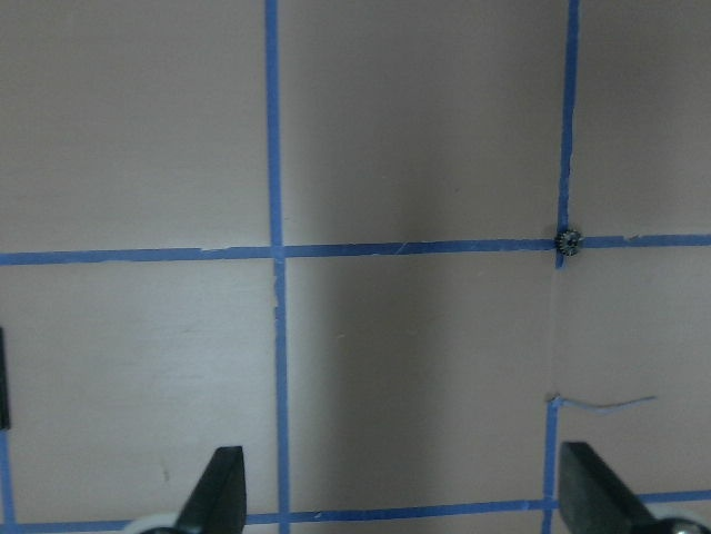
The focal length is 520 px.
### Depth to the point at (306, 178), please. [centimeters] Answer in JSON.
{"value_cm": 43.5}

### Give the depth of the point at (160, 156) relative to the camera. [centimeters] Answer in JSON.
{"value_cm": 42.7}

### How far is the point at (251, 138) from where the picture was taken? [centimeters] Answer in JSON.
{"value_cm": 42.7}

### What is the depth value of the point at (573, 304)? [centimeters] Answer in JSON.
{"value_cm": 46.1}

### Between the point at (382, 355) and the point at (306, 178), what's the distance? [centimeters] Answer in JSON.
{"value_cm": 16.9}

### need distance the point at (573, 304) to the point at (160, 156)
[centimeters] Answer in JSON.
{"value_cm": 37.6}

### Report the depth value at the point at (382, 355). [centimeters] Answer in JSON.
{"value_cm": 46.4}

